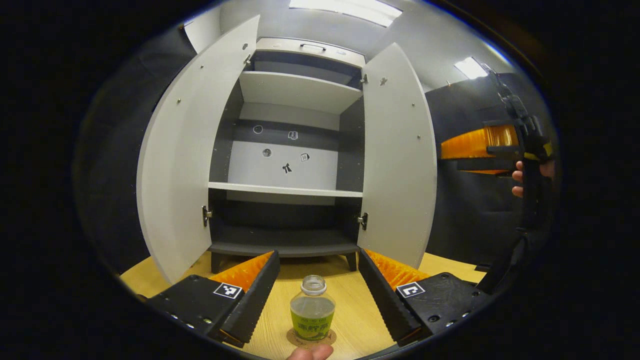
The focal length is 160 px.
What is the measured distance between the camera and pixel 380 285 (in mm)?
82

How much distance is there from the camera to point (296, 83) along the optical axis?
46.3cm

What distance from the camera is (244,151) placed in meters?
0.594

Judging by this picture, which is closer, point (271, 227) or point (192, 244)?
point (192, 244)

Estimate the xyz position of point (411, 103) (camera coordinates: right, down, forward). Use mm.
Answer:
(206, -204, 274)

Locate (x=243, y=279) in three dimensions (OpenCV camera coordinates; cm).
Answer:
(-5.3, 7.6, 8.2)

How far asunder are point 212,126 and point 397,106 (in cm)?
45.6

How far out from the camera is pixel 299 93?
53.5 centimetres

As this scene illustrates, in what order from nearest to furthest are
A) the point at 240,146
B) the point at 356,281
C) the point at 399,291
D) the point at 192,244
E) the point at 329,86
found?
1. the point at 399,291
2. the point at 192,244
3. the point at 356,281
4. the point at 329,86
5. the point at 240,146

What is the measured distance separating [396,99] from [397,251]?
16.52 inches

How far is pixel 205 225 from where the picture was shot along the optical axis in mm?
300

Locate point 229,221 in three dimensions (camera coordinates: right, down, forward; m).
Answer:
(-0.366, 0.176, 0.558)

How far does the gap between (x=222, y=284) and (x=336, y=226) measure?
59.8 centimetres

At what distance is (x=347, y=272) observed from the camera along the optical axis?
47.2 cm

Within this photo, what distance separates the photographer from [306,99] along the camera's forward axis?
58.2cm

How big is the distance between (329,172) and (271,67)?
0.609 meters

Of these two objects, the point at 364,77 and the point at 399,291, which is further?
the point at 364,77

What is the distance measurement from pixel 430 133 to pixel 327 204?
0.511 meters

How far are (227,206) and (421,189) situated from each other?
643 millimetres

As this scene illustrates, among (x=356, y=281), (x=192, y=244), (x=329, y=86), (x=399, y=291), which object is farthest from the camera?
(x=329, y=86)

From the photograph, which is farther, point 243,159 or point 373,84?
point 243,159

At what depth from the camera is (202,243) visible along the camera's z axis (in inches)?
10.63

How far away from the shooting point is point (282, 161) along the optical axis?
0.642 meters
